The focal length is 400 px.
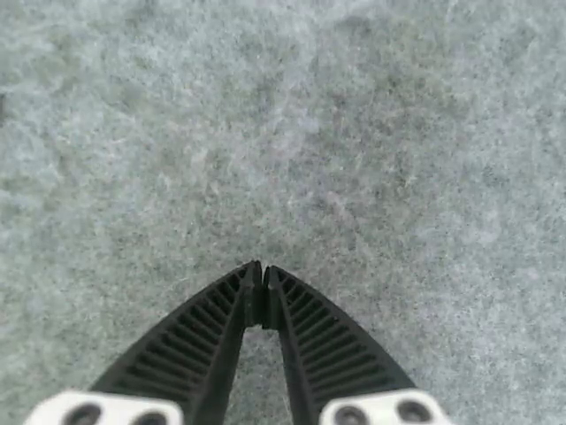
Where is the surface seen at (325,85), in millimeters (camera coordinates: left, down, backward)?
(-12, -45, -141)

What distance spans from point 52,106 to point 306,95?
0.080m

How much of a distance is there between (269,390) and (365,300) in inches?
1.74

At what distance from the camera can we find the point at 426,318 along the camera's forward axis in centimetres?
14.6

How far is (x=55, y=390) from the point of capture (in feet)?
0.387

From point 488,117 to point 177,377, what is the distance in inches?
5.61

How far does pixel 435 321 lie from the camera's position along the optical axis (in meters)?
0.147

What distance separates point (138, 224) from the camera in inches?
4.93

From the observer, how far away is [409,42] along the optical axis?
5.86 inches

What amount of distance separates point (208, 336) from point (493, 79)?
14.2cm

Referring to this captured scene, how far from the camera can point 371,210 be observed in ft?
0.468

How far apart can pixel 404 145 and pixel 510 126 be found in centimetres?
4.6

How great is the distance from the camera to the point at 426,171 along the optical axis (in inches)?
5.84

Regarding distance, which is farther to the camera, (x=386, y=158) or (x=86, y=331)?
(x=386, y=158)

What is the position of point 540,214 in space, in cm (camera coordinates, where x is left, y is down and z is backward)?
(-9.8, 0.1, -15.8)

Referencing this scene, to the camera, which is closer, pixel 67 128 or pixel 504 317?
pixel 67 128

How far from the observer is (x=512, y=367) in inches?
5.99

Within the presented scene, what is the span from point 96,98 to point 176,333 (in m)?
0.077

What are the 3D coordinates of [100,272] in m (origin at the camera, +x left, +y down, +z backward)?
(0.058, 0.018, -0.122)

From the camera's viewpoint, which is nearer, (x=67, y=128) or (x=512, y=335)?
(x=67, y=128)

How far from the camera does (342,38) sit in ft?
0.469
